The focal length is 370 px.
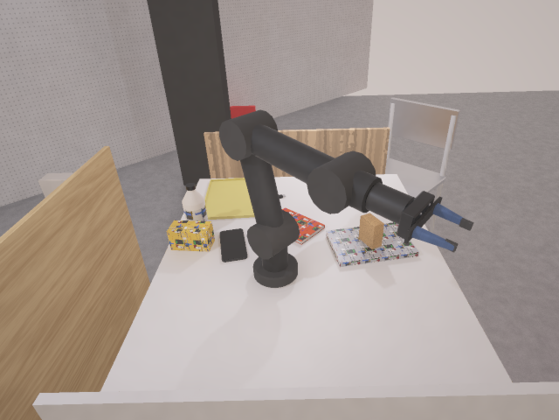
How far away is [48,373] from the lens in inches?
45.17

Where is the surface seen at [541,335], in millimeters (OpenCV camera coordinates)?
(1247, 595, 1722)

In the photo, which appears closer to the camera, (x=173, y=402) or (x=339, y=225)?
(x=173, y=402)

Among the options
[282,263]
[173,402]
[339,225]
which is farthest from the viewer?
[339,225]

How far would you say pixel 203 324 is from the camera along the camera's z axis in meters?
0.91

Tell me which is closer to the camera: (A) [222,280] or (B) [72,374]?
(A) [222,280]

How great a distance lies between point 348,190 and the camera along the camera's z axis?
676 millimetres

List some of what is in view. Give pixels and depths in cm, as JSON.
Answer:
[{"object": "phone", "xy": [232, 245], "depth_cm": 116.8}, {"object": "box", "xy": [190, 235], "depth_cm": 113.5}, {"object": "tray", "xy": [228, 199], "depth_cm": 142.7}, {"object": "bottle", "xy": [194, 205], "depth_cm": 115.8}]

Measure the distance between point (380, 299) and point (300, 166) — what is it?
431 mm

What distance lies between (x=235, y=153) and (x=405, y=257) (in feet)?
1.93

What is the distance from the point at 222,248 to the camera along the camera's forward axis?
1.16 meters

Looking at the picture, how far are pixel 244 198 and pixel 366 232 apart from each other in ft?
1.72

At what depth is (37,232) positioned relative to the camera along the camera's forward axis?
111.4cm

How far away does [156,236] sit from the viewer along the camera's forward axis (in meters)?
2.59

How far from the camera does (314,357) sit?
2.670 ft

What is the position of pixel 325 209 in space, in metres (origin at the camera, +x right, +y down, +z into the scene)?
(0.090, -0.001, 0.727)

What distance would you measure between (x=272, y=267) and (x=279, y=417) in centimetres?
43.5

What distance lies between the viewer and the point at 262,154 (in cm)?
82.6
